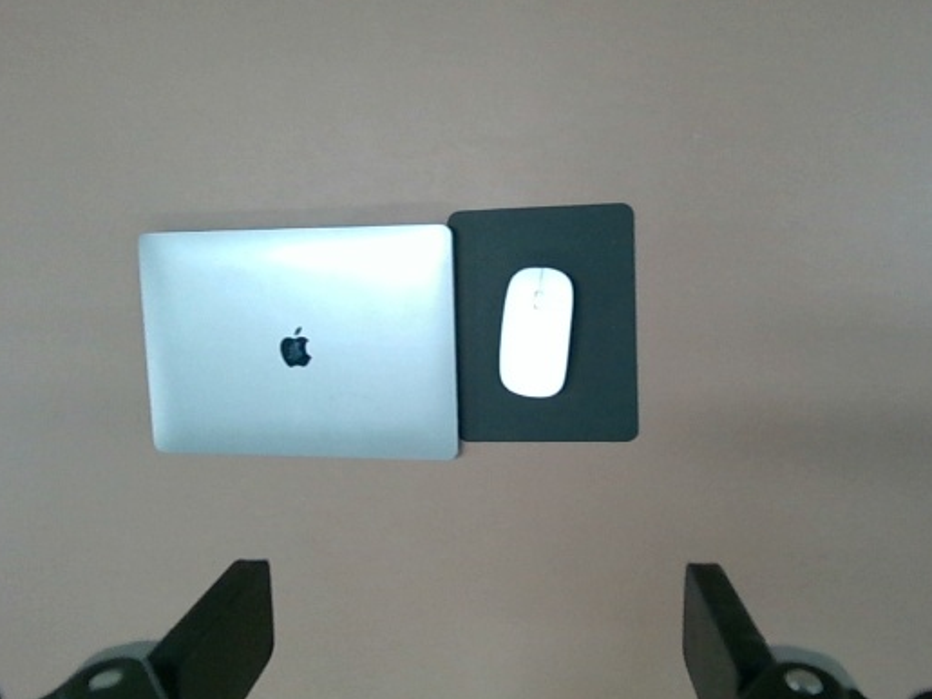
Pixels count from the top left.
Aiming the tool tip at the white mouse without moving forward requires 2 centimetres right and 5 centimetres up.
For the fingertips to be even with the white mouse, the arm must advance 45 centimetres.
